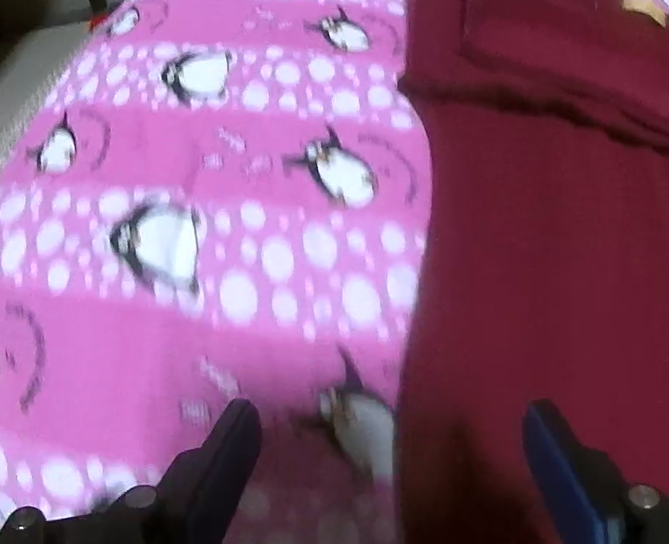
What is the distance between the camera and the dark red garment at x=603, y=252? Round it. The depth is 21 centimeters.
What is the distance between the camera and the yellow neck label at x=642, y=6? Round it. The depth is 29 centimeters.
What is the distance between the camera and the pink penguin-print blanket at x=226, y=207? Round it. The depth is 23 centimeters.
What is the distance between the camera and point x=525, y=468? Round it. The depth is 16 centimeters.
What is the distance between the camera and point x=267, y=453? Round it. The depth is 17 centimeters.
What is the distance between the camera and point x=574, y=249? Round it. The depth is 21 centimeters.
